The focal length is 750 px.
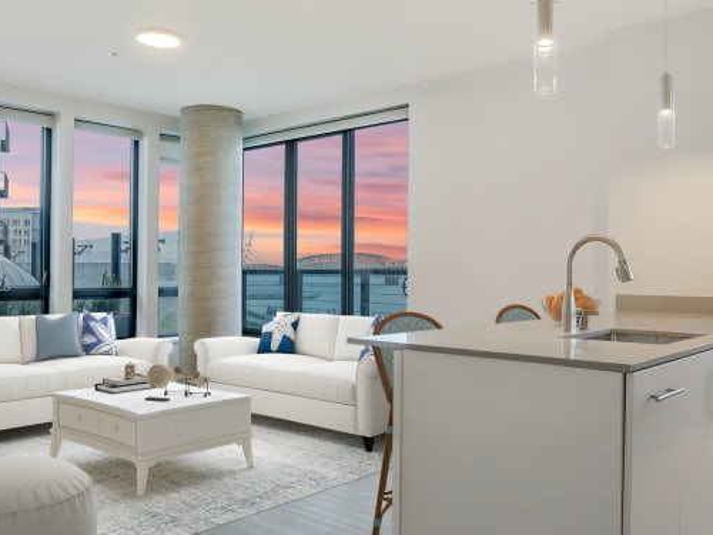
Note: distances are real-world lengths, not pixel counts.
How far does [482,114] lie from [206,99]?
227cm

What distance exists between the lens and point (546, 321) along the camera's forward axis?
2.99 metres

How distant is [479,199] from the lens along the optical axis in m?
4.97

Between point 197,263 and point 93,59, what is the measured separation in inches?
72.9

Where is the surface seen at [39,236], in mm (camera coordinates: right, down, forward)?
(-2442, -243, 5975)

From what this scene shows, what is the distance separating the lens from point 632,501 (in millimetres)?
1661

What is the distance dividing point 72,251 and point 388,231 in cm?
246

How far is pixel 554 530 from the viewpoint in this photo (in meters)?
1.77

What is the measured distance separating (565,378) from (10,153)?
17.3 feet

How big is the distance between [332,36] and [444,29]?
25.5 inches

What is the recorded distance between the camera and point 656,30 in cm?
385

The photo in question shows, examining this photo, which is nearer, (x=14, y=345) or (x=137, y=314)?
(x=14, y=345)

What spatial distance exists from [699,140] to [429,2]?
153cm

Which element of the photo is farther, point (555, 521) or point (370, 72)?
point (370, 72)

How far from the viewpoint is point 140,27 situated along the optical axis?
4200 mm

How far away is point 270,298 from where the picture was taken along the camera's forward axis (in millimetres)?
6672

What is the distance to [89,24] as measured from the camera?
4185mm

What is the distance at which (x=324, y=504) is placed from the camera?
3381 mm

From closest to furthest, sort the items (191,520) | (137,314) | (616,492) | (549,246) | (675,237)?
(616,492), (191,520), (675,237), (549,246), (137,314)

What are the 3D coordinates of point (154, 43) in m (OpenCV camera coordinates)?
(-1.16, -1.29, 4.41)

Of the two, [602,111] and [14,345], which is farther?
[14,345]

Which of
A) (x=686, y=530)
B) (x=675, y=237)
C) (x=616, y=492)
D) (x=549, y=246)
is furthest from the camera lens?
(x=549, y=246)

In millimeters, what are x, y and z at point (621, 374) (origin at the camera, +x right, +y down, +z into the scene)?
(604, 244, 1660)
